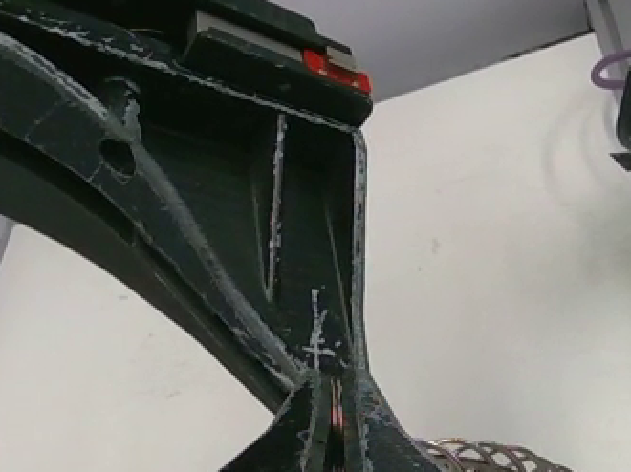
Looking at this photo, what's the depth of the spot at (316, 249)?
Approximately 7.4 inches.

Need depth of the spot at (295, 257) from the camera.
Approximately 7.2 inches.

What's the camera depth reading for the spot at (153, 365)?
Approximately 27.1 inches.

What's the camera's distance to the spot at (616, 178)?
Approximately 23.2 inches.

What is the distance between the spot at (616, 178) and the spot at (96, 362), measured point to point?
Approximately 19.7 inches.

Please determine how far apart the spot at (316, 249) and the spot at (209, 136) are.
Approximately 1.5 inches.

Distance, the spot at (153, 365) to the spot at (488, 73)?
Approximately 16.6 inches.

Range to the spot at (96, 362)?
Approximately 28.6 inches.

